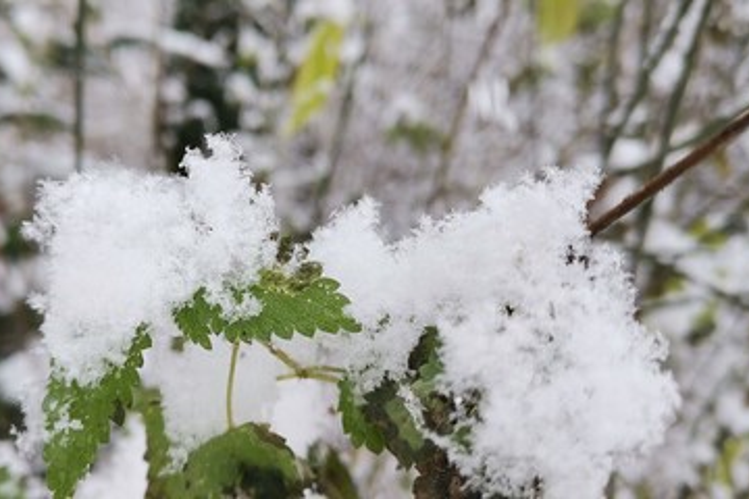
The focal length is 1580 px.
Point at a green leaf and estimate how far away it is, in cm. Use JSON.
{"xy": [277, 310], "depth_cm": 26.6}
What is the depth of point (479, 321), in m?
0.26
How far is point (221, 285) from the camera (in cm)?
27.0
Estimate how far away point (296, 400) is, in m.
0.34
